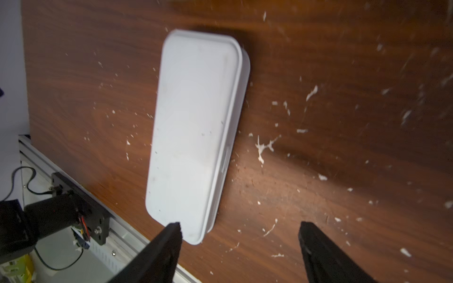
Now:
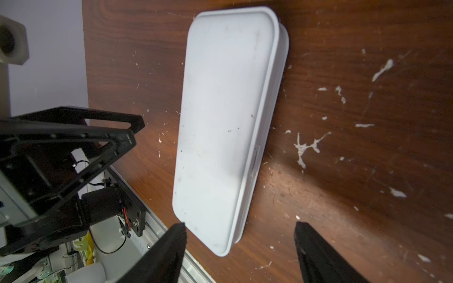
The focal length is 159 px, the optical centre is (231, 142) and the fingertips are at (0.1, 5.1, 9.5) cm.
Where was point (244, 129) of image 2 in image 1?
[215, 133]
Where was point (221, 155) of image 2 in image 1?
[196, 155]
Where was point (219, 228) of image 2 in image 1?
[193, 220]
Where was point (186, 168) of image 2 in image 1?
[161, 168]
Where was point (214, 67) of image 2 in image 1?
[188, 80]
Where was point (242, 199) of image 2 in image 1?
[214, 192]
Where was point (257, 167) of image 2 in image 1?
[226, 164]
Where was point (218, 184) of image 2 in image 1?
[192, 181]
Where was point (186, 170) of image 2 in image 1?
[161, 170]
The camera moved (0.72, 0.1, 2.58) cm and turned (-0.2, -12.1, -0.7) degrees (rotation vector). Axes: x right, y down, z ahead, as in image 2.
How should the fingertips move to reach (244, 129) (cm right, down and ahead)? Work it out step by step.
In image 1: (215, 133)
Lens distortion: small
With the camera's turn undone = (215, 133) rotated by (0.2, 12.1, 0.7) degrees = (249, 132)
Parallax in x = 249 - 244 = 5 px, too small to triangulate
Depth by eye ~ 12.1 cm
Right of the camera = (x - centre x) * depth / focal length = (244 - 231) * 12.1 / 159 = 1.0 cm
Down from the camera = (y - centre y) * depth / focal length = (129 - 142) * 12.1 / 159 = -1.0 cm
Offset = (right, down, depth) - fingertips = (1.0, -1.0, 12.1) - (0.1, 5.1, 9.5) = (0.9, -6.1, 2.6) cm
Between the fingers? no
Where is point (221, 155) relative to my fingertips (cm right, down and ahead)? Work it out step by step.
In image 1: (196, 155)
Lens distortion: small
With the camera's turn undone = (196, 155) rotated by (0.2, 12.1, 0.7) degrees = (230, 154)
Parallax in x = 230 - 221 = 9 px, too small to triangulate
Depth by eye ~ 13.7 cm
Right of the camera = (x - centre x) * depth / focal length = (221 - 231) * 13.7 / 159 = -0.9 cm
Down from the camera = (y - centre y) * depth / focal length = (155 - 142) * 13.7 / 159 = 1.1 cm
Offset = (right, down, depth) - fingertips = (-0.9, 1.1, 13.7) - (0.1, 5.1, 9.5) = (-1.0, -4.0, 4.2) cm
Between the fingers? no
